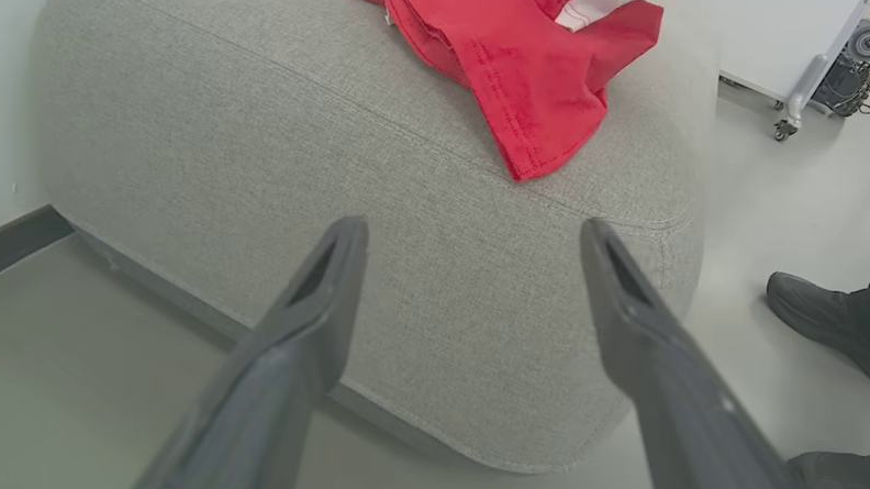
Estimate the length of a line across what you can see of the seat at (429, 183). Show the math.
Actual size ≈ 54.8 cm
Edge pixels: (30, 52), (699, 272)
Size in pixels = √((699 − 30)² + (272 − 52)²) = 704 px
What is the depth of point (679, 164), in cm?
40.7
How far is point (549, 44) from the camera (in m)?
0.358
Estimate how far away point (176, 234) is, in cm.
43.3
